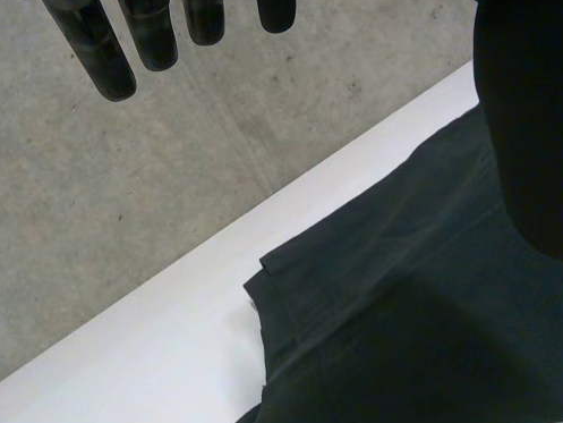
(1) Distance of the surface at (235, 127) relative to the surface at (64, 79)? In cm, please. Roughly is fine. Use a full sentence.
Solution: Going straight from the surface at (64, 79) to the surface at (235, 127) covers 24 cm.
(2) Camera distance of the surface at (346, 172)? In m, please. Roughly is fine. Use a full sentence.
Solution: Seen from the camera, the surface at (346, 172) lies at a depth of 0.60 m.
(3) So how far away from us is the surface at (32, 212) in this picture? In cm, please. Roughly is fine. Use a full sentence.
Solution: From the lens, the surface at (32, 212) is about 61 cm away.
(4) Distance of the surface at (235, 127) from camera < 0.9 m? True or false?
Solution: True.
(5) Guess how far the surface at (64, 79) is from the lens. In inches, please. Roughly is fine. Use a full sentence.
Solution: The camera sees the surface at (64, 79) at a depth of 23 in.
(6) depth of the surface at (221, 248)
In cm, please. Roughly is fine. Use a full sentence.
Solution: Measured from the camera, the surface at (221, 248) is 60 cm away.
